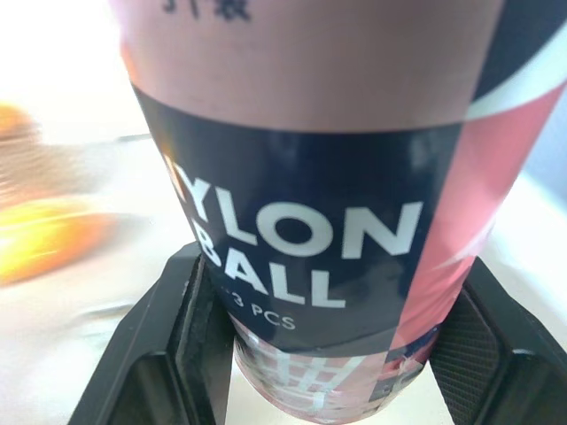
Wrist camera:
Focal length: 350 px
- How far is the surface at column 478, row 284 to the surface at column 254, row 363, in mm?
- That's roughly 48 mm.
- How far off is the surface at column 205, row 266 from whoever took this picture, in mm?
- Depth: 69 mm.
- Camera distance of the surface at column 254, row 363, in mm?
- Somewhere near 73 mm.
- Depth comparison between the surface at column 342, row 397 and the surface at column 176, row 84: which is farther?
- The surface at column 342, row 397 is the farther one.
